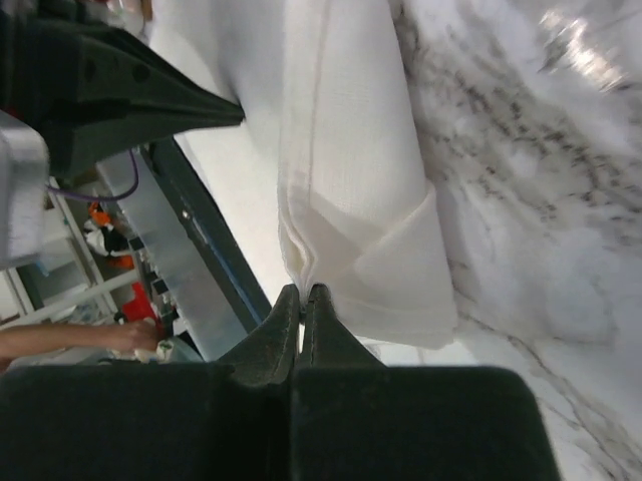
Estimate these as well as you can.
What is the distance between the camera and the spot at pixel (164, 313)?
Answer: 96.0 centimetres
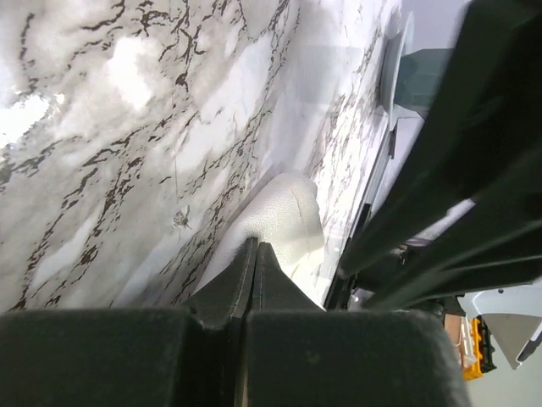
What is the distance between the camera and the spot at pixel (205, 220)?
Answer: 12.3 centimetres
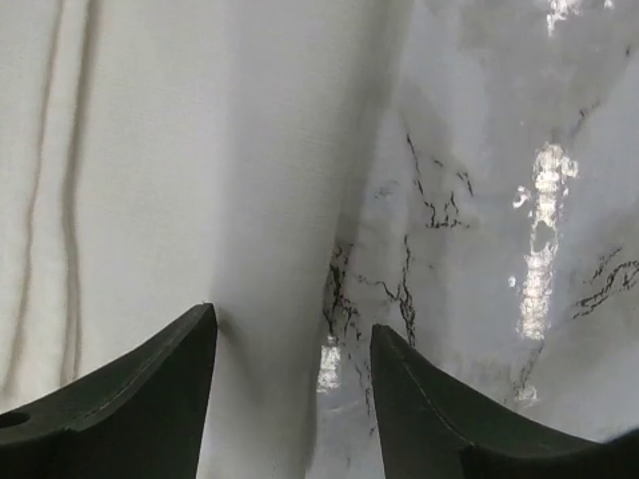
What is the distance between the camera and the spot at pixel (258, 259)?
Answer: 15.8 centimetres
